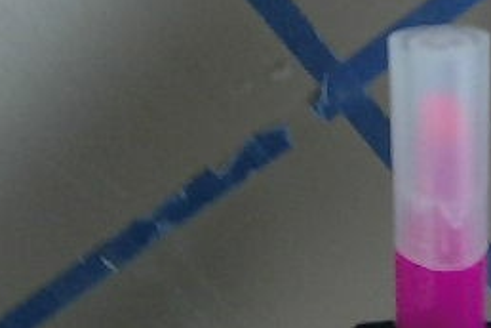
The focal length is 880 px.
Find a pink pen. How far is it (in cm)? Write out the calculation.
Pixel: (438, 61)
Edges: (396, 270), (486, 270)
Span in the image = 486 - 396 = 90 px
Physical span ~ 1.5 cm
Depth = focal length * physical span / span in the image = 880 * 1.5 / 90 = 14.7 cm
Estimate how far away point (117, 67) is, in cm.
25.5
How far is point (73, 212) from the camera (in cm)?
26.7
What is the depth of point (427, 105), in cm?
13.9
